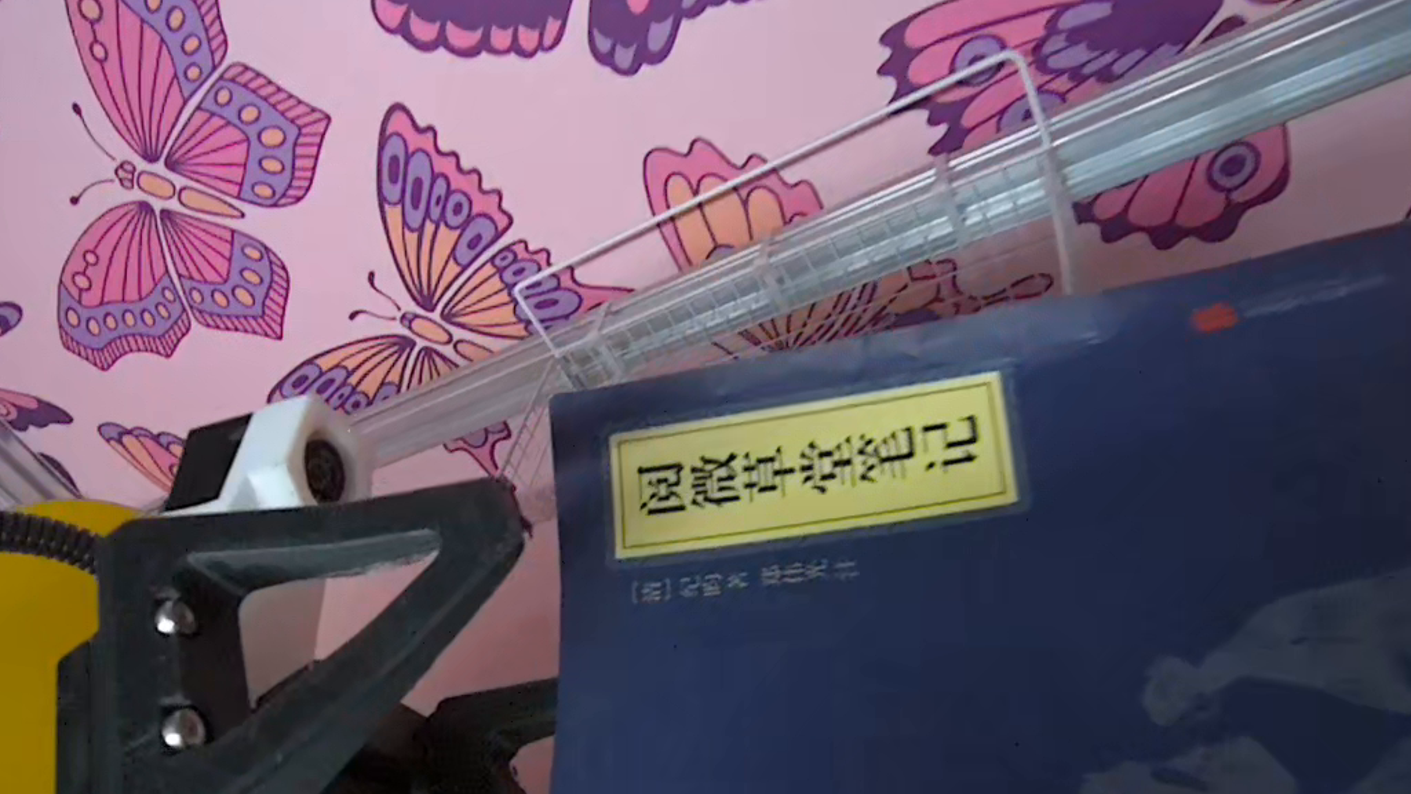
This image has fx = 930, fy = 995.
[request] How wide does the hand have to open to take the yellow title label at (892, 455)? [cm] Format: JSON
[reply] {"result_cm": 2.8}
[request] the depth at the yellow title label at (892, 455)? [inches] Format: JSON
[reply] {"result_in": 7.6}
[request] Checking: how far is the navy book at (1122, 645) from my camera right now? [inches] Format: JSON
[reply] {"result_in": 6.2}
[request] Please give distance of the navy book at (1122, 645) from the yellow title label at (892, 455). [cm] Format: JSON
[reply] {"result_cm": 5.5}
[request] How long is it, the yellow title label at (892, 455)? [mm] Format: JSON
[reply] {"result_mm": 85}
